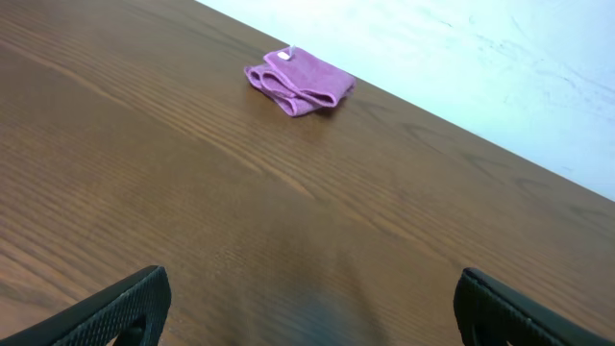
Is point (246, 181) set back farther from the camera than point (552, 106)? Answer in JSON.
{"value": false}
how far point (566, 139) from point (552, 106)
Give it in centimeters. Answer in JSON.
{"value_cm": 7.4}
distance camera point (479, 212)
Give it in centimeters. Answer in JSON.
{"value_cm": 41.2}
Less than 60 cm between the lens and point (14, 155)? Answer in JSON.
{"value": true}
How far off is point (504, 210) from whoever took this picture? Give it in centimeters. Answer in JSON.
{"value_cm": 43.7}
